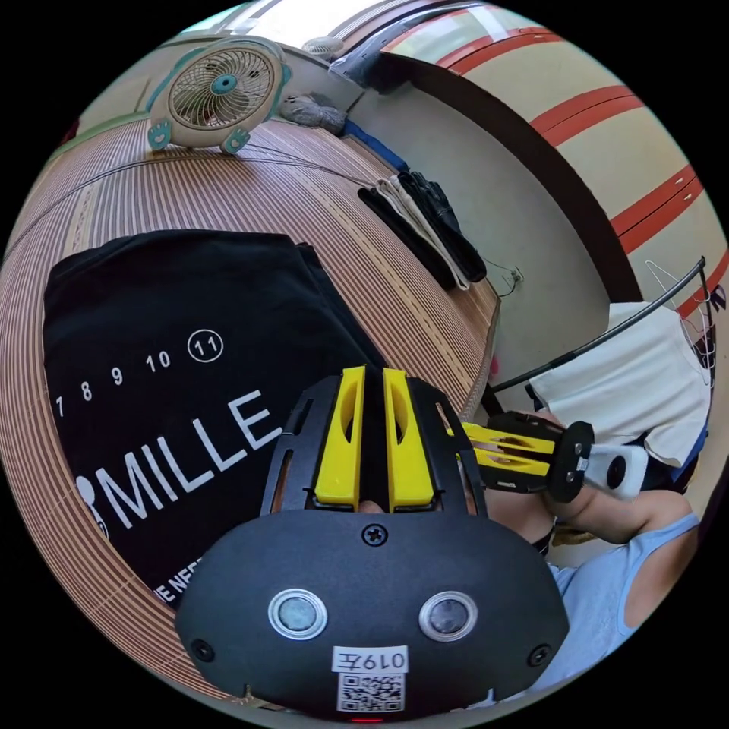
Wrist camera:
Depth estimate for point (219,307), please. Use inches. No need to be exact. Answer: 7
What's the distance to point (291,339) from the camera position in inches? No need to be exact. Answer: 9
For this image, determine the depth of point (363,249). Use inches. No need to be exact. Answer: 17
